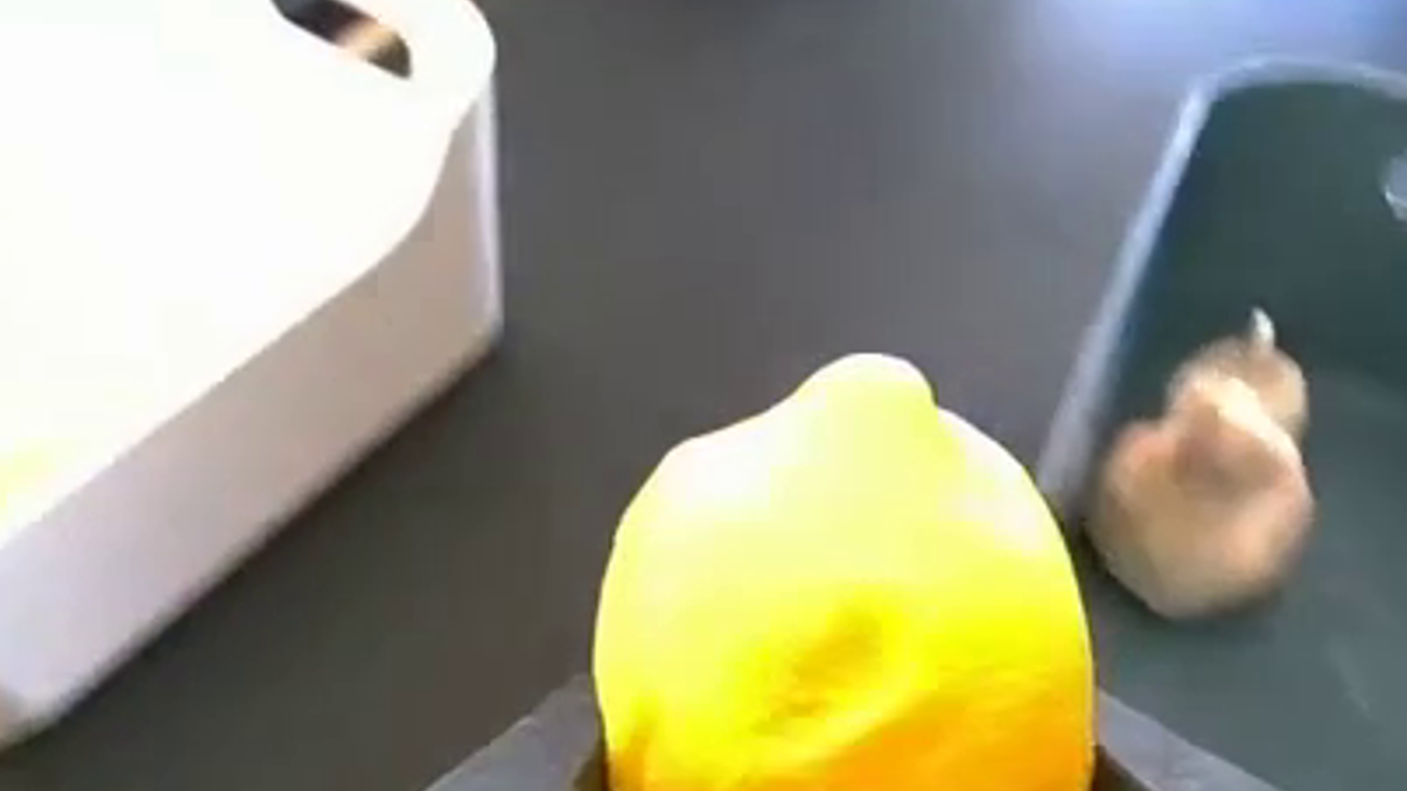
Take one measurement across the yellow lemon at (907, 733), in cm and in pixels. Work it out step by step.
True size ≈ 3.8 cm
Endpoints: (607, 733), (1090, 733)
Apparent size = 1090 − 607 = 483 px
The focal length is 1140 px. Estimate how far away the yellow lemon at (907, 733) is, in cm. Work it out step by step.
Distance from the camera = focal length × true size ÷ apparent size = 1140 × 3.8 ÷ 483 = 9.0 cm
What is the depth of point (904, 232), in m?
0.338
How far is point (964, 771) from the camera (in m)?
0.085
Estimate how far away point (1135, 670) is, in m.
0.253
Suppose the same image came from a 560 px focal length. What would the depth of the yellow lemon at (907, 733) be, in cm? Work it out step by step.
Distance from the camera = focal length × true size ÷ apparent size = 560 × 3.8 ÷ 483 = 4.4 cm
